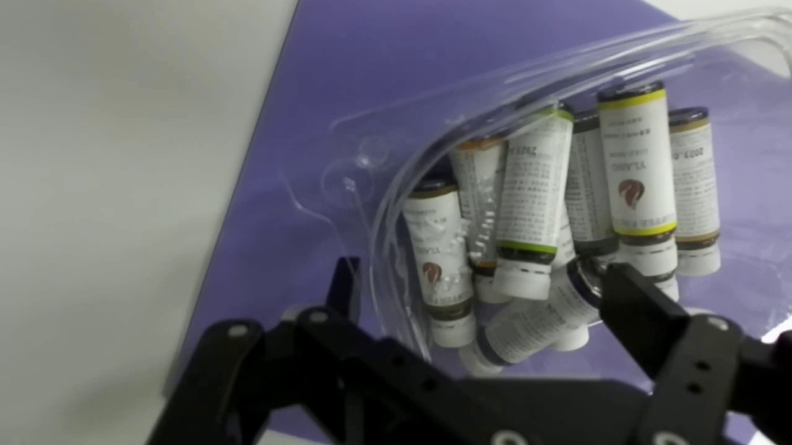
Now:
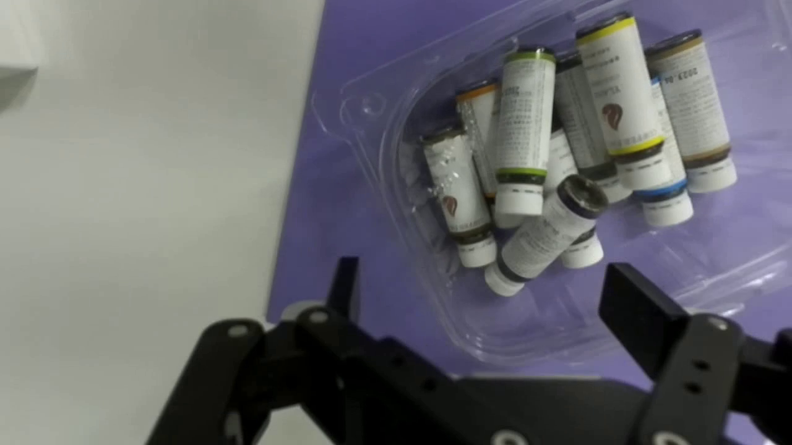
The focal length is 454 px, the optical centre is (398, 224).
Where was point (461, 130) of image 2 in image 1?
[456, 186]
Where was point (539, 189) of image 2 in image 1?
[549, 270]
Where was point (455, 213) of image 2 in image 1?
[437, 284]
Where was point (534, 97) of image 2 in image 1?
[553, 162]
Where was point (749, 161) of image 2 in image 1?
[723, 244]
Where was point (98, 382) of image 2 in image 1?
out of view
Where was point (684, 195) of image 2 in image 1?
[673, 278]
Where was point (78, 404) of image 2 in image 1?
out of view
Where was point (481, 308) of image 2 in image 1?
hidden
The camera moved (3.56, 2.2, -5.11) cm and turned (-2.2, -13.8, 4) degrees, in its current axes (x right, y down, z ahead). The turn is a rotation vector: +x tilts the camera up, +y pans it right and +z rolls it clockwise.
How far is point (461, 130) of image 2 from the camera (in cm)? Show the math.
Match in image 1: (456, 186)
Lens distortion: small
Without the rotation = (456, 186) rotated by (2.2, 13.8, -4) degrees = (570, 157)
Parallax in x = 570 - 461 = 109 px
Pixels from centre = 570 - 398 = 172 px
Depth = (focal length * move right - pixels from centre * move ahead) / parallax = (454 * 3.56 - 172 * (-5.11)) / 109 = (1616.24 - (-878.92)) / 109 = 2495.16 / 109 = 22.9 cm
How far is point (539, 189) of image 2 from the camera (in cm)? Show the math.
Match in image 1: (549, 270)
Lens distortion: small
Without the rotation = (549, 270) rotated by (2.2, 13.8, -4) degrees = (686, 241)
Parallax in x = 686 - 539 = 147 px
Pixels from centre = 686 - 398 = 288 px
Depth = (focal length * move right - pixels from centre * move ahead) / parallax = (454 * 3.56 - 288 * (-5.11)) / 147 = (1616.24 - (-1471.68)) / 147 = 3087.92 / 147 = 21.0 cm
